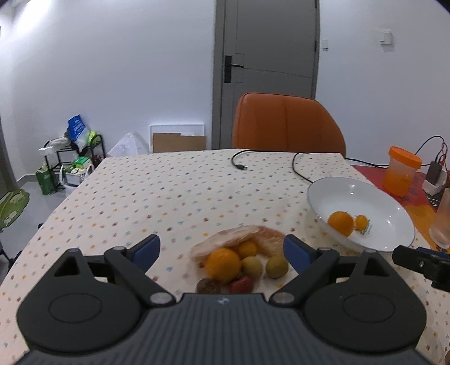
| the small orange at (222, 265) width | 3.7 cm |
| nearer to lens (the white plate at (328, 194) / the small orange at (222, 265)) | The small orange |
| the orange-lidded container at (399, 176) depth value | 37.4 cm |
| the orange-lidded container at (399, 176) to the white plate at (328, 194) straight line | 24.5 cm |
